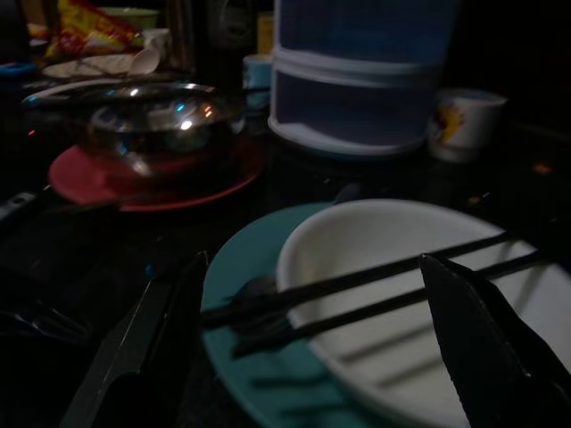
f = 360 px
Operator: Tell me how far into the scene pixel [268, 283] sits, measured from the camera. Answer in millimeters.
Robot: 232mm
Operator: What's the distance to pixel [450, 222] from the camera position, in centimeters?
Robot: 22.5cm
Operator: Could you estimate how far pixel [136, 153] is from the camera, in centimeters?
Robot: 29.4cm
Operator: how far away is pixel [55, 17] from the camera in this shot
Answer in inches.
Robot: 35.6in
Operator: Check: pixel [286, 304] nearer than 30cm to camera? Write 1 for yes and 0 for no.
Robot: 1
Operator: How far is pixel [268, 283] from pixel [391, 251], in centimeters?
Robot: 8.1cm
